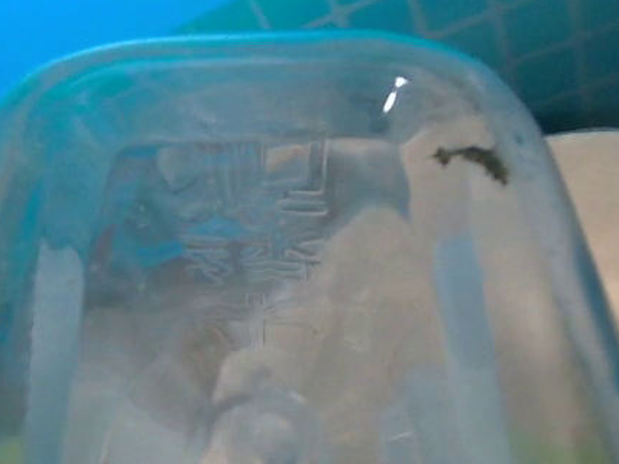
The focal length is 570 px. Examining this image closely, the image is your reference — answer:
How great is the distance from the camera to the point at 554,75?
333 mm

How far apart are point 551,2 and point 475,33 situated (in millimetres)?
40

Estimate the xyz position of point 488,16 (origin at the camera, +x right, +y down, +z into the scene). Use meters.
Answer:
(0.094, -0.114, 0.306)

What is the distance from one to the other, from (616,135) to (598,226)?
0.053 meters

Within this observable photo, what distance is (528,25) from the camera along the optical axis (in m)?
0.311

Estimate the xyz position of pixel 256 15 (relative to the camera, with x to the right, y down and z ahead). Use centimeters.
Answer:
(-2.8, -11.5, 29.9)

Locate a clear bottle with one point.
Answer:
(263, 353)

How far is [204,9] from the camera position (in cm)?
29.5

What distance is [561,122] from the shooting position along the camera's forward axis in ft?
1.167

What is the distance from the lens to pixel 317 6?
0.297 m

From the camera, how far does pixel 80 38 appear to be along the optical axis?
11.86 inches

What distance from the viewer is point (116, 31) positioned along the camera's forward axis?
0.299 m

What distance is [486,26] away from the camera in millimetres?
311
